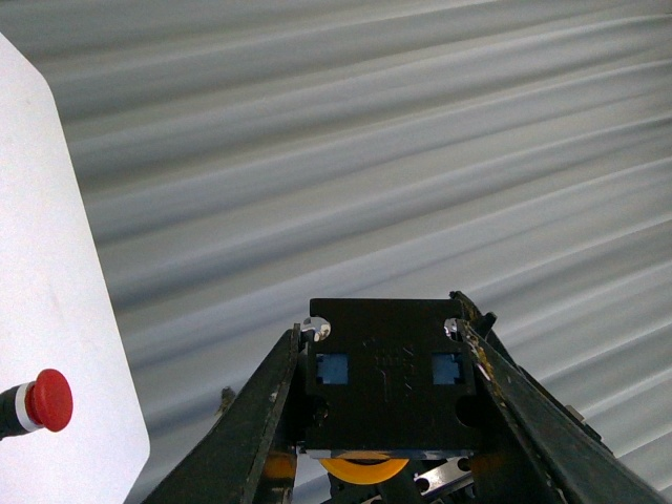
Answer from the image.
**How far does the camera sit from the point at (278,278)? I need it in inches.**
35.8 in

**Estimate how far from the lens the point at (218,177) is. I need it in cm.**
88.7 cm

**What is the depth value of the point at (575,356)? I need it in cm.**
107.5 cm

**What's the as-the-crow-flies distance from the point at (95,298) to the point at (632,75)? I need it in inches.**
57.6 in

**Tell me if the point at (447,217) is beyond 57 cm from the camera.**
yep

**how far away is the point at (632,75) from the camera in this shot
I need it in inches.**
47.1 in

